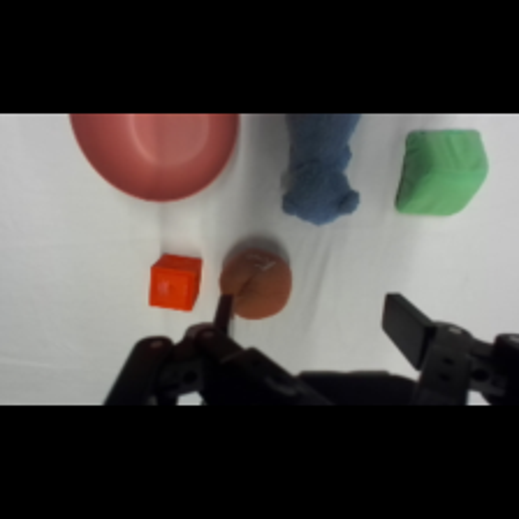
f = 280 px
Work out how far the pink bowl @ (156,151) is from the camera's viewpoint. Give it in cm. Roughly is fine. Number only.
35
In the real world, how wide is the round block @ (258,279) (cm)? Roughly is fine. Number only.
9
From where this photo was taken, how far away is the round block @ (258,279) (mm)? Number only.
333
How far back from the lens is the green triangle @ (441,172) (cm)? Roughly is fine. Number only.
30
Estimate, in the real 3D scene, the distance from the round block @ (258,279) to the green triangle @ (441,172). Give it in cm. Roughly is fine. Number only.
23
